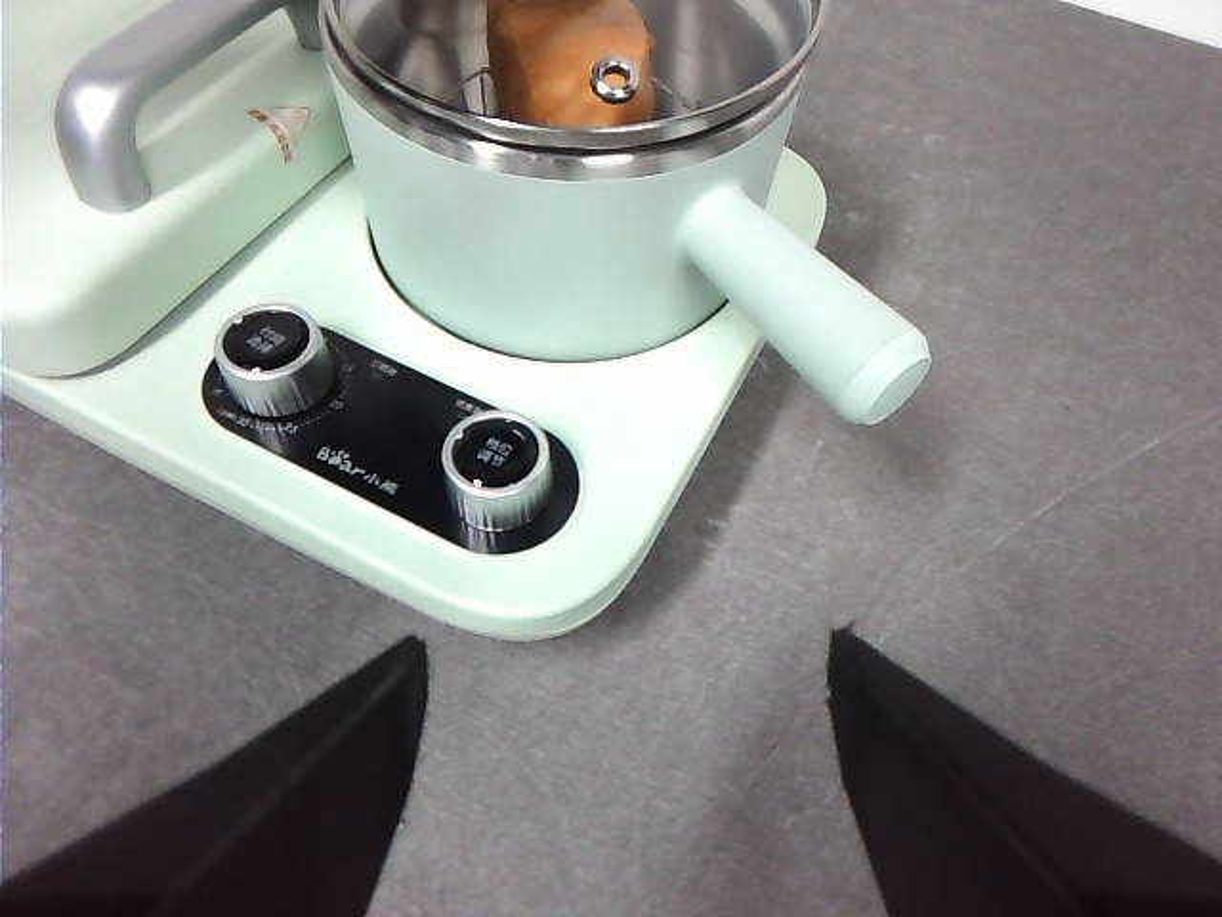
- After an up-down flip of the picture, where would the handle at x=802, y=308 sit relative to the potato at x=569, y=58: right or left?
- Right
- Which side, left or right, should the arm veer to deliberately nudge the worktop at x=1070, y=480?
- Right
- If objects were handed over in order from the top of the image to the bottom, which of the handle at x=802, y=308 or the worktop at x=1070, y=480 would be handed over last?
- The worktop
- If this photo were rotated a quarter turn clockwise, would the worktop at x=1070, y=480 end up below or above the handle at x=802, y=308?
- Below
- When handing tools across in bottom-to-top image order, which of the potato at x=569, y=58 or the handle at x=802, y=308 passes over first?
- The handle
